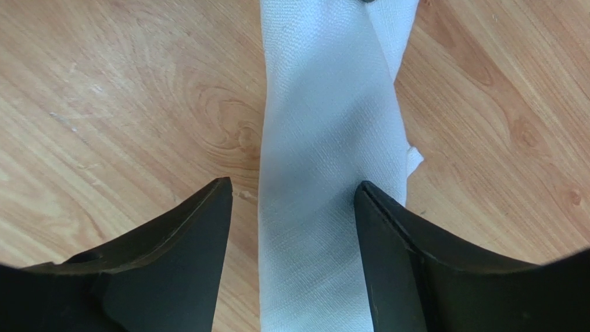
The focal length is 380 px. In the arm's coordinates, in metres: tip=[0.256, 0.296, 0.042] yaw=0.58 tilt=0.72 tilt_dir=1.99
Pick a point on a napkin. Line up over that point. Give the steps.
Napkin: at (324, 139)
Where the gripper would land: (292, 189)
Gap right in the picture ≈ 0.012 m
Gap up in the picture ≈ 0.021 m
Picture right, in the arm's axes = (cos(yaw), sin(yaw)) = (cos(0.58), sin(0.58)) = (0.836, 0.548)
Picture up, in the arm's axes = (-sin(yaw), cos(yaw)) = (-0.548, 0.836)
Move = gap right * picture right + gap up * picture up = 0.012 * (0.836, 0.548) + 0.021 * (-0.548, 0.836) = (-0.001, 0.024) m
Goal = tip + move = (0.256, 0.296) + (-0.001, 0.024) = (0.255, 0.320) m
Length of the move = sqrt((-0.001)^2 + 0.024^2) = 0.024 m
Lined up already (within 0.02 m)? 0.024 >= 0.02, so no
